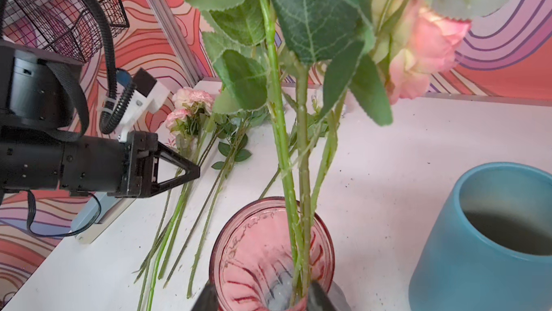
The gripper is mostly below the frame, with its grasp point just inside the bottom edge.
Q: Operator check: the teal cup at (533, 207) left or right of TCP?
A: right
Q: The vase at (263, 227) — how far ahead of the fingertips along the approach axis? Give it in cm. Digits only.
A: 13.3
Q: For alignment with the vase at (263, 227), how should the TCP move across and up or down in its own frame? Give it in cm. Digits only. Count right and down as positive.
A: (0.2, 9.4)
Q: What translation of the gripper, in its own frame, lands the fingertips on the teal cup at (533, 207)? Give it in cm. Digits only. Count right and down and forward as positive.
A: (20.2, 4.2, 9.9)
